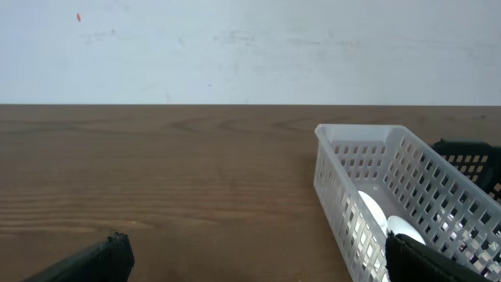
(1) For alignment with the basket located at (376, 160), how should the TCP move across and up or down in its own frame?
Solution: Move the gripper 17 cm right and 11 cm down.
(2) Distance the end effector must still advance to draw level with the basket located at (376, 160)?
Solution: I'd say 27 cm.
